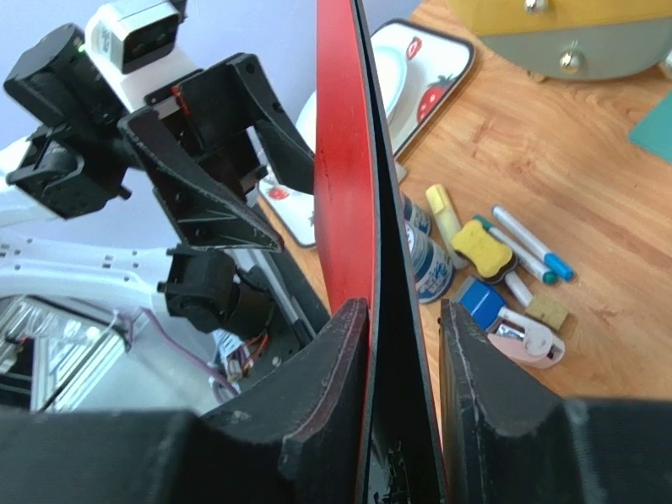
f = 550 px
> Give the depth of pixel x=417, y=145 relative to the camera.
About 69.9cm
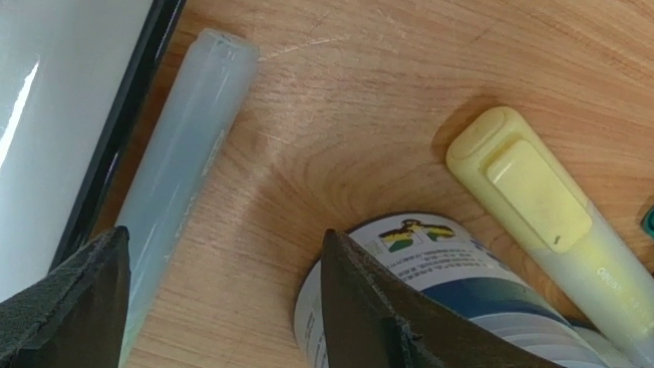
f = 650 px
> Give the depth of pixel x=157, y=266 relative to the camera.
About 16.9cm
